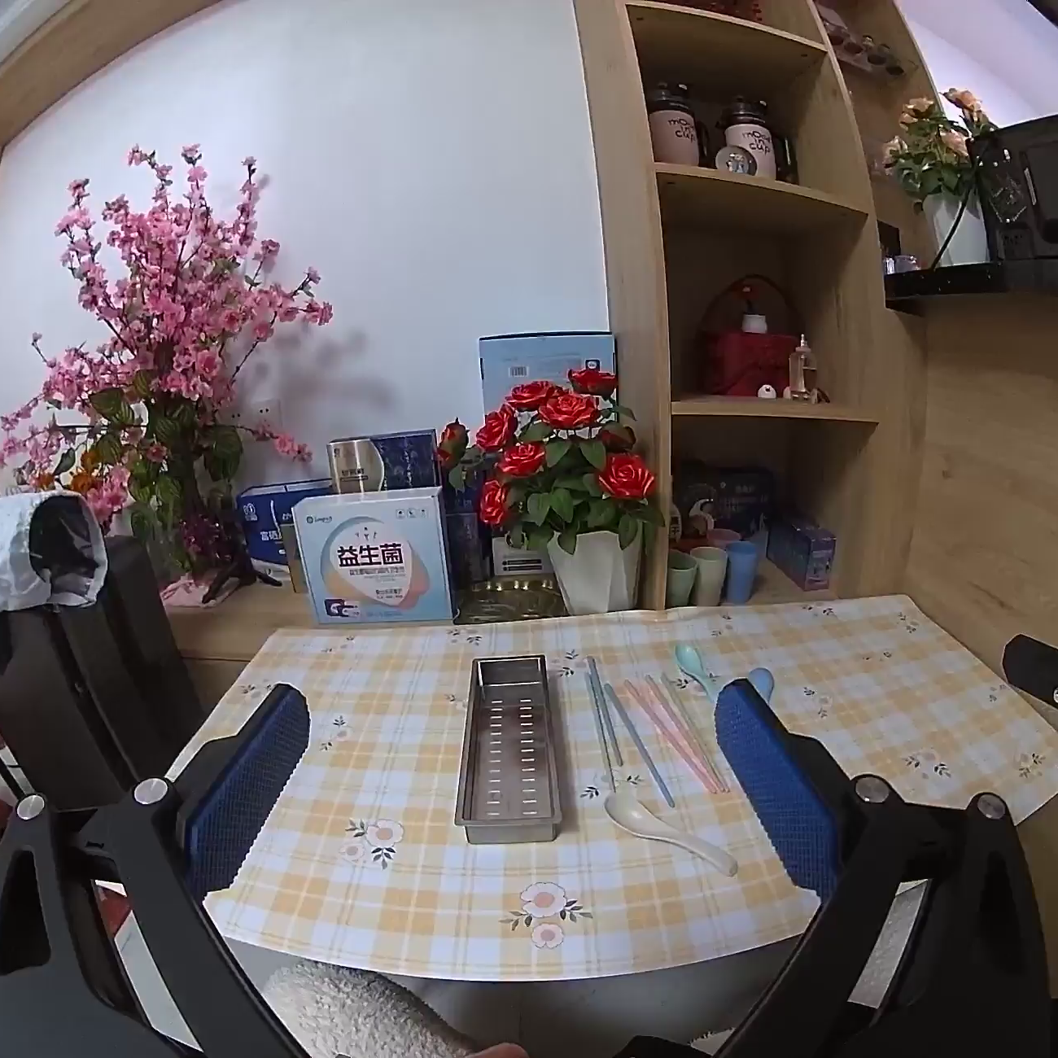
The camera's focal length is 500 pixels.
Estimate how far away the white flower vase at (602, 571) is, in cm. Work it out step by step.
Actual size ≈ 13.7 cm
Endpoints: (556, 576), (638, 568)
Size in the image = √((638 − 556)² + (576 − 568)²) = 82 px
Distance = focal length × actual size / size in the image = 500 × 13.7 / 82 = 83.5 cm
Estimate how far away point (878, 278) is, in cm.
59.9
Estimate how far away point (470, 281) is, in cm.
98.0
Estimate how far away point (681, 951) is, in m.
0.282
